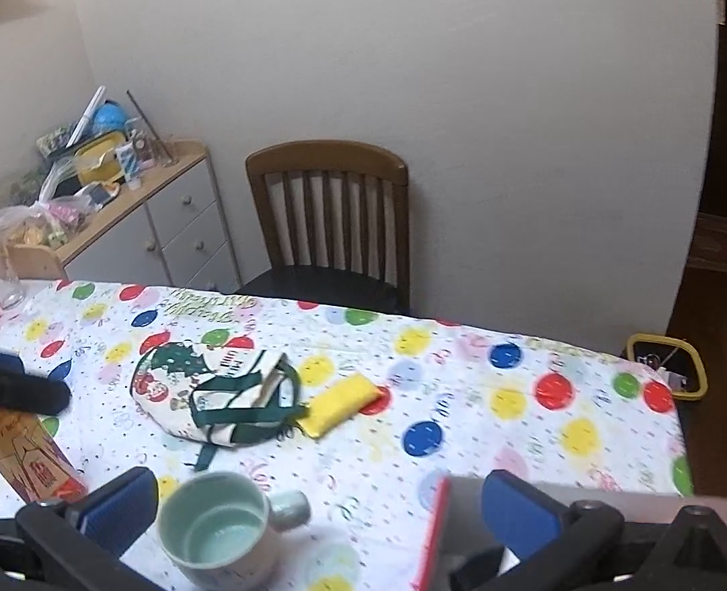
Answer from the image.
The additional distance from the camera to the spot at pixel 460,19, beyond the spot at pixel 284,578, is 63 cm.
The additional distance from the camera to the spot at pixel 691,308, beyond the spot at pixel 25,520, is 171 cm.
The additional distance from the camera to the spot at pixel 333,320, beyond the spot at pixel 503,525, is 53 cm.
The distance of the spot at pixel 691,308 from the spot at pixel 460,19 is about 154 cm.
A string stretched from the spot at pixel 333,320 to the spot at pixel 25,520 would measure 57 cm.
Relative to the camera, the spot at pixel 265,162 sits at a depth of 126 cm.
